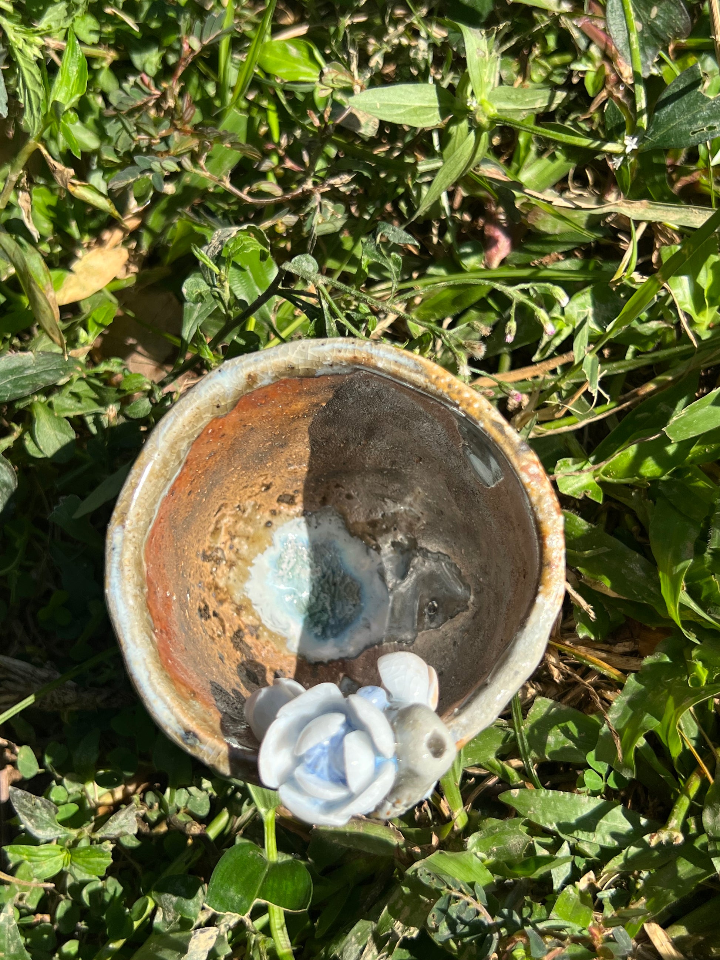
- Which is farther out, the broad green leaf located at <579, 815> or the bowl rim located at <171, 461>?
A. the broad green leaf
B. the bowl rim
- A
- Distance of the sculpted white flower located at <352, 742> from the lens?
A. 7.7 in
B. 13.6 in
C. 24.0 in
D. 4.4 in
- A
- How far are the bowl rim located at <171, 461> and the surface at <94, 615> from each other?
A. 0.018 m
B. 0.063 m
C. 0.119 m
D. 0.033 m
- B
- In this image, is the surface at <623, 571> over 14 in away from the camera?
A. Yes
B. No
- B
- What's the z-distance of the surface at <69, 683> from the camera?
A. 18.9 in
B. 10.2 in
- B
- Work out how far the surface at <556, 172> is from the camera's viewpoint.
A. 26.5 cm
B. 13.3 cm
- A
